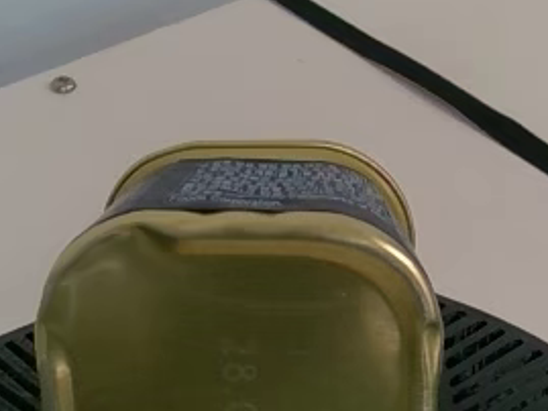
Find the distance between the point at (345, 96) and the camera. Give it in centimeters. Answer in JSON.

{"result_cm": 49.1}

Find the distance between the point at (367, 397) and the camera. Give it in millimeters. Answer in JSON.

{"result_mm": 97}

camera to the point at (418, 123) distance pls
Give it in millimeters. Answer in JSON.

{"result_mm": 479}

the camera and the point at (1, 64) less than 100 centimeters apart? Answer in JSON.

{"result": true}

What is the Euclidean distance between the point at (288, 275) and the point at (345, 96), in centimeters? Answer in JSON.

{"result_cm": 40.6}

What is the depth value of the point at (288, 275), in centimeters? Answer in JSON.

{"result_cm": 9.4}

